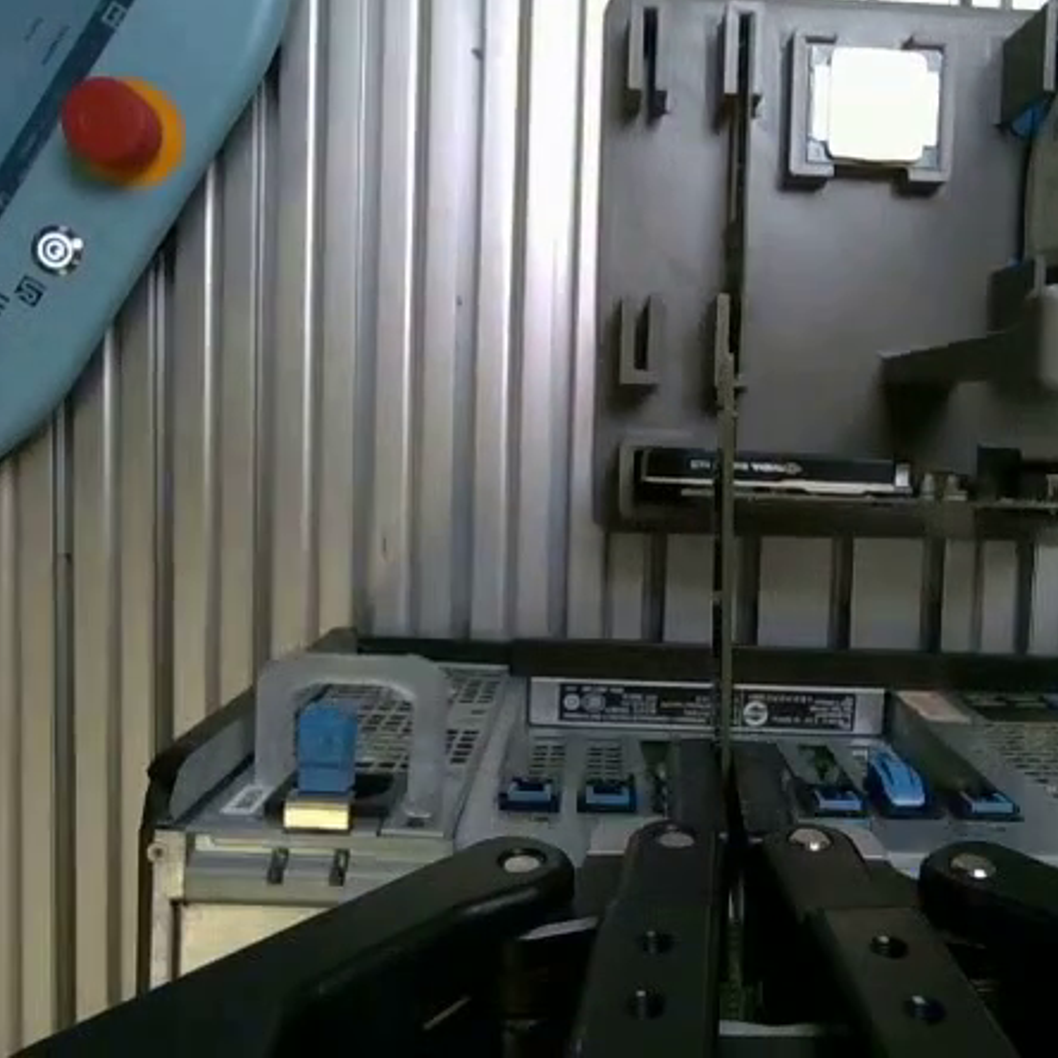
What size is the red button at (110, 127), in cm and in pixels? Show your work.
Actual span ≈ 3.0 cm
Endpoints: (80, 159), (142, 96)
Span in the image = sqrt((142 - 80)^2 + (159 - 96)^2) = 88 px
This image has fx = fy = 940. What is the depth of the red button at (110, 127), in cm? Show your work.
Depth = focal length * actual span / span in the image = 940 * 3.0 / 88 = 32.0 cm
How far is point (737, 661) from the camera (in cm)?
37.8
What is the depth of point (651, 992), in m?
0.077
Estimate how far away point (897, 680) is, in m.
0.381
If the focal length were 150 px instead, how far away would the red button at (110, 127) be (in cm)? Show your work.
Depth = focal length * actual span / span in the image = 150 * 3.0 / 88 = 5.1 cm
